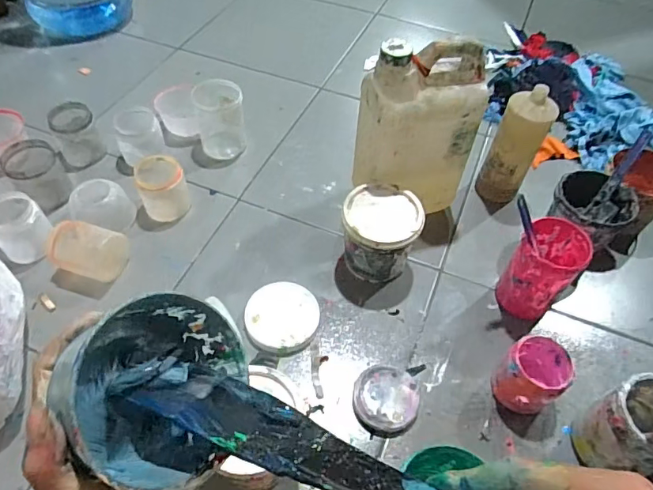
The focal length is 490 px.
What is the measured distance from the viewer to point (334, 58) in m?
1.246

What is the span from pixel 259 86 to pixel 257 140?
0.194 metres

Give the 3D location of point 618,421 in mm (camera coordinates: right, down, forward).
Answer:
(345, 209, 574)

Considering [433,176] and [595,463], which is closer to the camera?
[595,463]

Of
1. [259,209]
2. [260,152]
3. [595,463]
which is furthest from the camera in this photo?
[260,152]

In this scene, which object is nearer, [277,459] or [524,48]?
[277,459]

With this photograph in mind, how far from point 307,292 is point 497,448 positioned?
359mm

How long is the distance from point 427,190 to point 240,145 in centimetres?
42.2

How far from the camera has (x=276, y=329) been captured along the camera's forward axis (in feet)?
2.452

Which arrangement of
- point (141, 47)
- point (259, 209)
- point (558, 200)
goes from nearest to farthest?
point (558, 200)
point (259, 209)
point (141, 47)

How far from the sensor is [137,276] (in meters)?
0.827

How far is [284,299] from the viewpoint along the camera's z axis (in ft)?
2.571

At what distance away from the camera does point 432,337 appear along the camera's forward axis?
77.5cm

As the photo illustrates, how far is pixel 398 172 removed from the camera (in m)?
0.799

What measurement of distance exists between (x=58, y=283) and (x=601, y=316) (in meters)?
0.928

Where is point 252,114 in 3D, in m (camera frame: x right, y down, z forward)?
(-0.167, -0.294, 1.096)

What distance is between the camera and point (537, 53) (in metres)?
1.229

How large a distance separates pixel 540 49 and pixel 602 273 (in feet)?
2.199

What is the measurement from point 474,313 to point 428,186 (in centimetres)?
22.9

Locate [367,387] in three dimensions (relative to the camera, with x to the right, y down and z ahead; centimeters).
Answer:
(5.9, 20.5, 69.7)

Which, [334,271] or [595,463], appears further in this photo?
[334,271]

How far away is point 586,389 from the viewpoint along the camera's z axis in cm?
73.5

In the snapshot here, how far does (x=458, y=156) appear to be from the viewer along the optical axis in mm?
809
